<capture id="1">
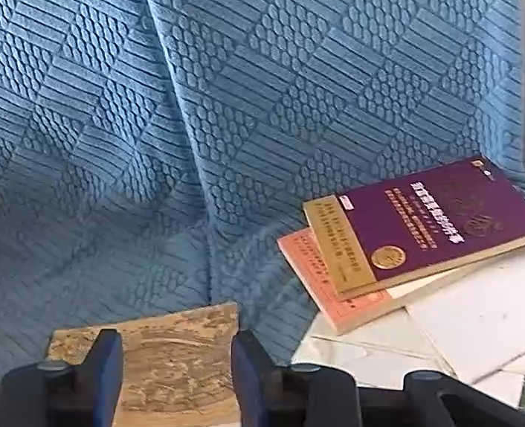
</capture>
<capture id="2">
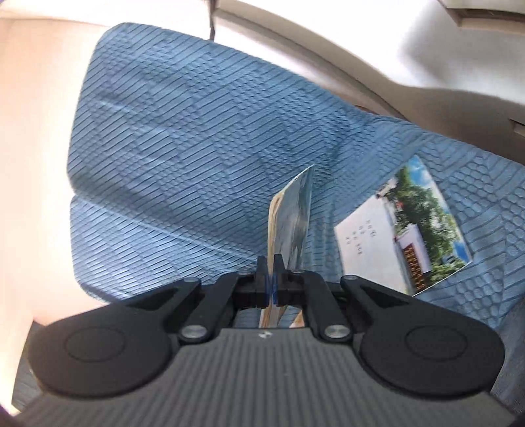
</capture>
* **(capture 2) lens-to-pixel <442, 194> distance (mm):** 215
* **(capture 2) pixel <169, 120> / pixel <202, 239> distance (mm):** 242
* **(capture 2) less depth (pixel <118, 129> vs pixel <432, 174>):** pixel <432, 174>
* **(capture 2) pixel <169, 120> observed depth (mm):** 348
